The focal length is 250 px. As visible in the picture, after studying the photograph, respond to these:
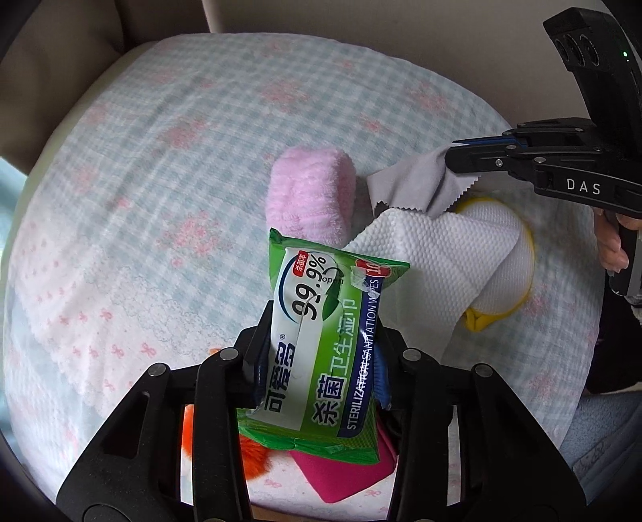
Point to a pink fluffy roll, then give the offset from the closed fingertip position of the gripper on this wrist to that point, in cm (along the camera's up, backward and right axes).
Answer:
(313,193), offset (6.5, -1.2, -0.4)

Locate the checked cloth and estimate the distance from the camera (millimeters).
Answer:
(169, 169), 200 millimeters

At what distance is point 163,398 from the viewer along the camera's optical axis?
0.052 m

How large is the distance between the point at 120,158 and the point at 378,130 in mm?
286

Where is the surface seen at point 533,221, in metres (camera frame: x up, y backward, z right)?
(0.028, -0.208, 0.247)

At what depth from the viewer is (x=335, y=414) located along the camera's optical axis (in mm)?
73

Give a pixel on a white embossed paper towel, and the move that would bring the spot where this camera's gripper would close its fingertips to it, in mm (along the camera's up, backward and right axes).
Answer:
(425,257), offset (27, -21, 68)

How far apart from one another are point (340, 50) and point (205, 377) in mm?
350

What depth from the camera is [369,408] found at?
7.7cm

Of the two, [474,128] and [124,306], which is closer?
[124,306]

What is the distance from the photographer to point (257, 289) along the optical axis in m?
0.182

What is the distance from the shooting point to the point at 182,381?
6.5 centimetres

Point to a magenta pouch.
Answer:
[345,474]

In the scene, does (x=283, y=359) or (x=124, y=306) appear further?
(x=124, y=306)

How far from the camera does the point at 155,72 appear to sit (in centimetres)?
23.6

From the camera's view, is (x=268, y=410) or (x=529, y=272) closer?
(x=268, y=410)

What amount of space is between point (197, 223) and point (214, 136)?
0.300ft

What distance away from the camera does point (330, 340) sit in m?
0.087

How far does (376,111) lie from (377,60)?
9.3cm

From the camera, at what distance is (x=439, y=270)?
152 mm

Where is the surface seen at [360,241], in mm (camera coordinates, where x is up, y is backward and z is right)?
(3, -155, 24)
